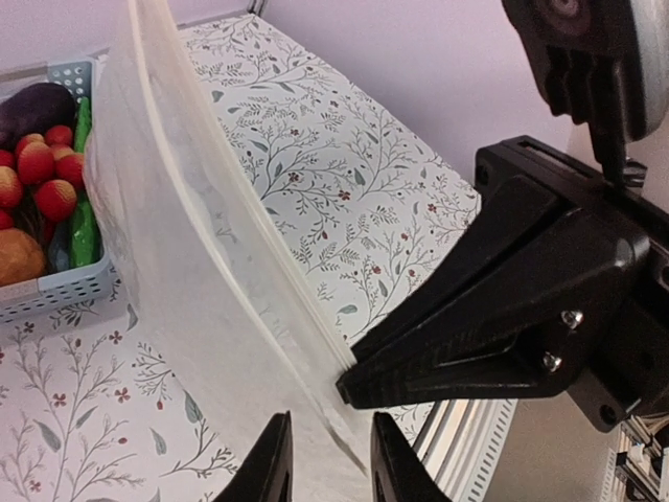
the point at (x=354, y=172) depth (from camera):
527mm
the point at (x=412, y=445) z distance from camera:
354mm
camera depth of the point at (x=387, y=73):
676mm
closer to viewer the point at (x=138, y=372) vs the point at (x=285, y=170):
the point at (x=138, y=372)
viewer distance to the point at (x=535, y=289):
74mm
